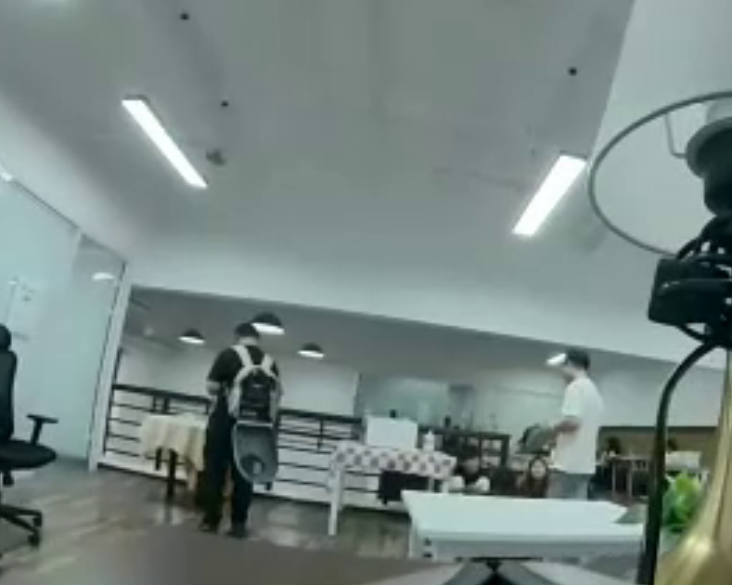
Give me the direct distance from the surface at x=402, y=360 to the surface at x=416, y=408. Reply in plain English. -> That's roughly 0.60 m.
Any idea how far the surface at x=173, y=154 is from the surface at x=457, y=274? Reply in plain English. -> Best guess: 3.02 m.
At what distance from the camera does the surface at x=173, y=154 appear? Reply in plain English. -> Close to 3.37 m.
